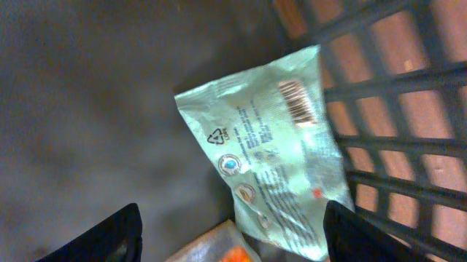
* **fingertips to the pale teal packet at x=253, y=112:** 5.8 centimeters
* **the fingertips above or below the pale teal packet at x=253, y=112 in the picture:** below
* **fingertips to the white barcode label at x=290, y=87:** 7.7 centimeters
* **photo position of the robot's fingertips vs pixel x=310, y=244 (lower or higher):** higher
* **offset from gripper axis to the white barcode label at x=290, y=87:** 3.2 centimeters right, then 3.6 centimeters up
